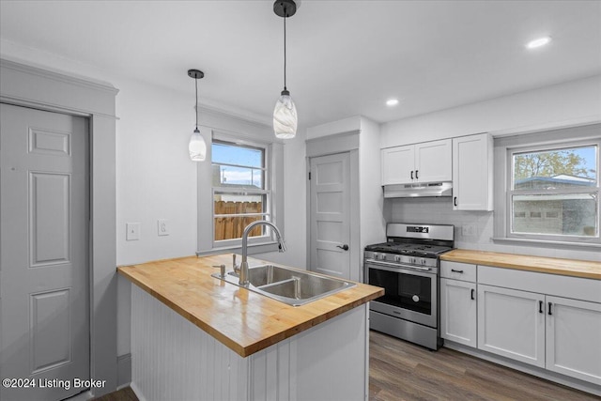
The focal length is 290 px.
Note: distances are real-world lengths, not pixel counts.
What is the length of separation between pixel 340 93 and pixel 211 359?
238 cm

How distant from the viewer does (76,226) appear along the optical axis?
86.2 inches

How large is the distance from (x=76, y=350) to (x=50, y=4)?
2247mm

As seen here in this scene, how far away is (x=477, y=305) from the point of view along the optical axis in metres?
2.68

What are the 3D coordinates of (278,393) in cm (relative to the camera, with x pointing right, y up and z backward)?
(-10, -84, -128)

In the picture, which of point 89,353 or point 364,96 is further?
point 364,96

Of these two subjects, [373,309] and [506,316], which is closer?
[506,316]

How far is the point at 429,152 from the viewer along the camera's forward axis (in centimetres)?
330

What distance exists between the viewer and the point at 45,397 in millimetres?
2043

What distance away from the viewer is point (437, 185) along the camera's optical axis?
10.6ft

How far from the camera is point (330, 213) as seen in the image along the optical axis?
12.1 feet

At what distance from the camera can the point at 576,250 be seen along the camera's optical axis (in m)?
2.62

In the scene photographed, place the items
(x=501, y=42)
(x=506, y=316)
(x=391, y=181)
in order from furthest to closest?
(x=391, y=181)
(x=506, y=316)
(x=501, y=42)

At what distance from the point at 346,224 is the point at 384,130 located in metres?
1.31

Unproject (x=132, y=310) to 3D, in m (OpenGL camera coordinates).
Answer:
(-1.31, -0.86, -2.29)

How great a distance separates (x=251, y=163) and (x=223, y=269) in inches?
66.8

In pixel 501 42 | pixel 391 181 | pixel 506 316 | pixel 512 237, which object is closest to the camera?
pixel 501 42

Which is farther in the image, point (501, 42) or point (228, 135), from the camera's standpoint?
point (228, 135)

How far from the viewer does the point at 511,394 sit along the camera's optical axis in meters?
2.20

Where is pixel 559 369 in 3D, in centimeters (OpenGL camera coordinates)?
(201, -131, -228)

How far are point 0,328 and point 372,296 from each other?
237cm

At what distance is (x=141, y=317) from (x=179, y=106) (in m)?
1.80

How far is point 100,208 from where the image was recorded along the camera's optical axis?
2.19 m
